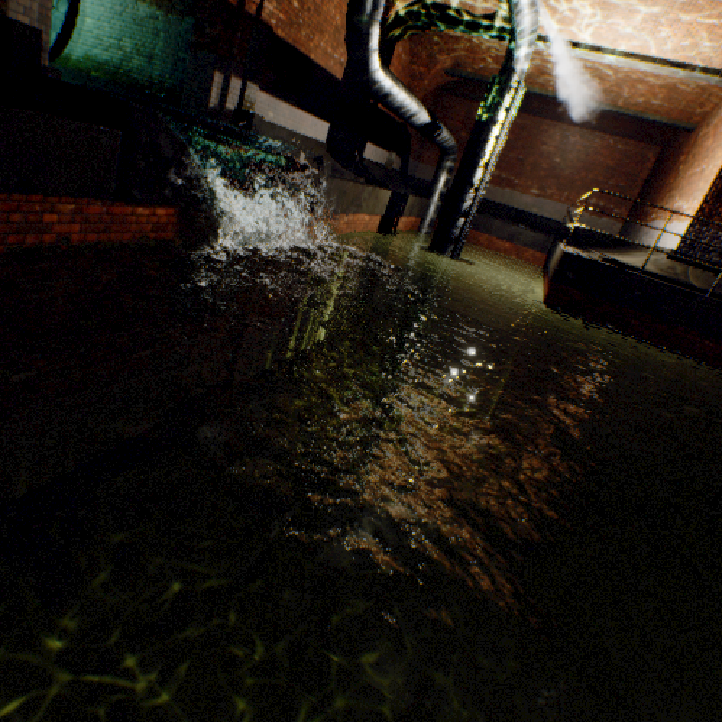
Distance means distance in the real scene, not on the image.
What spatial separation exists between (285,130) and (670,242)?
9.83 m

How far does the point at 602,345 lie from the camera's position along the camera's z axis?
10.2 m

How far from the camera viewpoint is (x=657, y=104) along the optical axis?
14093mm

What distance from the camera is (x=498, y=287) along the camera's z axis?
20.2m

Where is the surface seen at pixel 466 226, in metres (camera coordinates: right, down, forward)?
(2.82, -3.65, 12.49)

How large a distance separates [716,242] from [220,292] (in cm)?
1106

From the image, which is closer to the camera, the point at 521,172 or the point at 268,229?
the point at 268,229

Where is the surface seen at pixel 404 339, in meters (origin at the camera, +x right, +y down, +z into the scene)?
(1.28, -0.68, 14.15)

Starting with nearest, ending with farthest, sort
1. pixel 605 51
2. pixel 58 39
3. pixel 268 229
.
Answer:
1. pixel 268 229
2. pixel 58 39
3. pixel 605 51

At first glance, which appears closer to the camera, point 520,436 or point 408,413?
point 520,436

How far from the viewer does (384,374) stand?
1406cm

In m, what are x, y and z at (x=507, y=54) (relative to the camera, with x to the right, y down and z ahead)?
(3.58, -7.57, 11.23)

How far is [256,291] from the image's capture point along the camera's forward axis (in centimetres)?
836

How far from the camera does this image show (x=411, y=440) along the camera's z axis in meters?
10.9

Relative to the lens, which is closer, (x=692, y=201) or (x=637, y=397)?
(x=637, y=397)

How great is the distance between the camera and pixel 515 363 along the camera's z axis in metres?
11.0

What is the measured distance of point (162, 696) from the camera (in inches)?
194

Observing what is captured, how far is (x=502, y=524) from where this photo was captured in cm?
954

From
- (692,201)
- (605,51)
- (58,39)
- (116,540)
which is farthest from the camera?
(692,201)

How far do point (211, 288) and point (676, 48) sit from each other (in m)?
11.0

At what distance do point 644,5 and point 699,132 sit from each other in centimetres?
638

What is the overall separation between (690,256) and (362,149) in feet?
32.6

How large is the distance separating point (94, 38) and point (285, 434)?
978 cm
